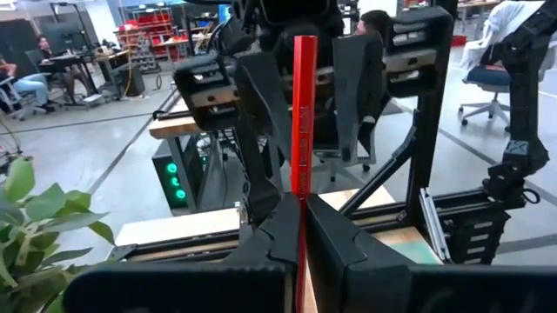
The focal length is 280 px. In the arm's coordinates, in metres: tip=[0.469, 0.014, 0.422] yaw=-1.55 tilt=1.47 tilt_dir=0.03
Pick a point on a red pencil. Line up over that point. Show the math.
Red pencil: at (303, 113)
Spot straight below the gripper: (306, 207)
Offset right in the picture ≈ 0.003 m
Offset up in the picture ≈ 0.004 m
Picture right, in the arm's axes = (cos(yaw), sin(yaw)) = (cos(-1.55), sin(-1.55)) = (0.021, -1.000)
Picture up, in the arm's axes = (-sin(yaw), cos(yaw)) = (1.000, 0.021)
Move = offset right · picture right + offset up · picture up = 0.003 · (0.021, -1.000) + 0.004 · (1.000, 0.021) = (0.004, -0.003) m
Target = tip + move = (0.469, 0.014) + (0.004, -0.003) = (0.473, 0.011) m
Length of the move = √(0.004² + (-0.003)²) = 0.005 m
Lined up before the move (within 0.02 m)? 0.005 < 0.02, so yes
